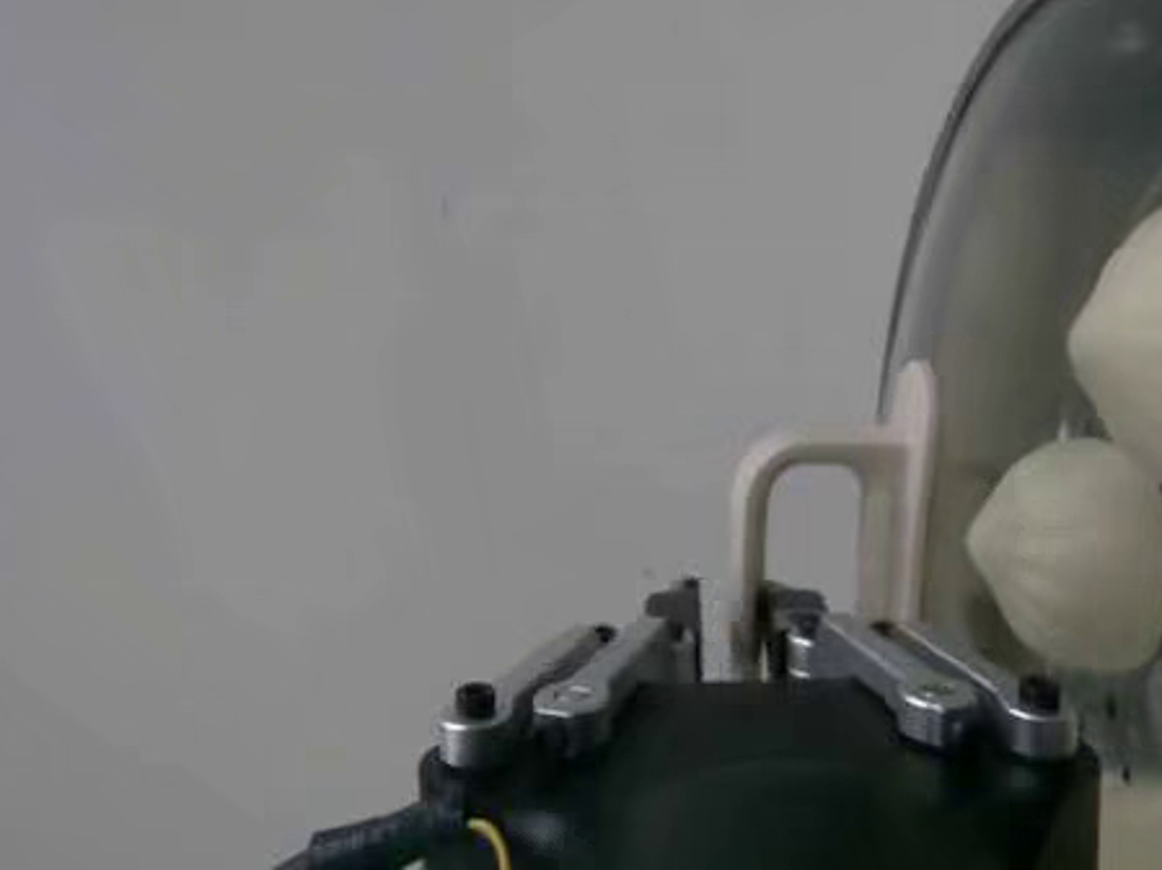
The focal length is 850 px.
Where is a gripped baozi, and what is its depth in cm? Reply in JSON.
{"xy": [1072, 534], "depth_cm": 25.7}
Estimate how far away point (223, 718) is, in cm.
57.0
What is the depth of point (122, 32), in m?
0.524
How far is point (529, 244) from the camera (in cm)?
53.0
